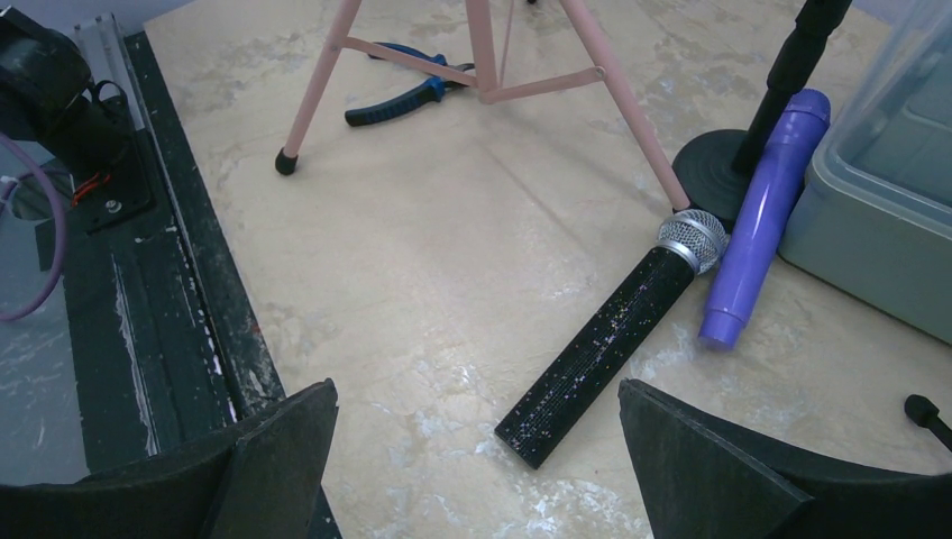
If something struck the purple mic @ <775, 188> on its left as seen in the photo, would the purple mic @ <775, 188> move toward the edge or the middle of the frame? the edge
Knock the purple mic @ <775, 188> into the black mic @ <533, 427>: which way does the black mic @ <533, 427> go on camera, left or right? left
